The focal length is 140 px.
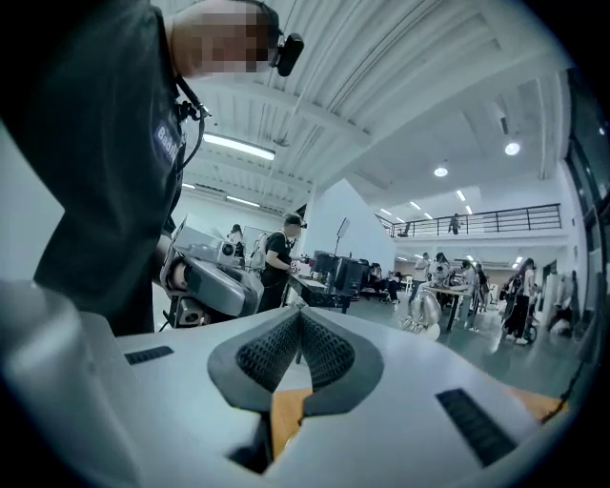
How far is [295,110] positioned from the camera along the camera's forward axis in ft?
3.819

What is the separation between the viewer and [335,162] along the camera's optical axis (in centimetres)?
218.1

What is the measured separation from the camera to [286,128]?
5.334ft

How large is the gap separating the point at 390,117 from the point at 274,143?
5.342 feet

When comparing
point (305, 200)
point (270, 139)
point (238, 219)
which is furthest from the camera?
point (238, 219)

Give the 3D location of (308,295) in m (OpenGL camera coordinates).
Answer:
(0.042, -0.560, -1.393)

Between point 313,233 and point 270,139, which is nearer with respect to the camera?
point 270,139

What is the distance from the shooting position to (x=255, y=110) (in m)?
1.352

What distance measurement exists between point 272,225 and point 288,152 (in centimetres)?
281.1

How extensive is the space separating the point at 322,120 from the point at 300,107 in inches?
10.77

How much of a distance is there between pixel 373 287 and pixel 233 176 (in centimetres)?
482.9

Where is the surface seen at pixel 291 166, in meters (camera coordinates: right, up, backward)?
(-0.246, 1.407, -2.549)

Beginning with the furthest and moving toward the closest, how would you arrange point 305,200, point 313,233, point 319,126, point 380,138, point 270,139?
point 305,200 > point 313,233 > point 270,139 > point 319,126 > point 380,138

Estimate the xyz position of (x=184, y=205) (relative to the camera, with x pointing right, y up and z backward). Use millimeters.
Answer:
(-3818, 1116, -3746)

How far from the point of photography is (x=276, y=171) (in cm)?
277.2

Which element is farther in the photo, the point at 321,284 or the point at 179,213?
the point at 179,213

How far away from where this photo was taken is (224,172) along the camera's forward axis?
3055 mm

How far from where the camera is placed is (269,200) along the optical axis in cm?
416.0

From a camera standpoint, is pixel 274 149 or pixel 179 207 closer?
pixel 274 149

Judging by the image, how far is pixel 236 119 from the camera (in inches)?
59.05

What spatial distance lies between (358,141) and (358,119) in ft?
0.862

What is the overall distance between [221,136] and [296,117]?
1.058 metres

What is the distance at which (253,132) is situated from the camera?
176.0cm
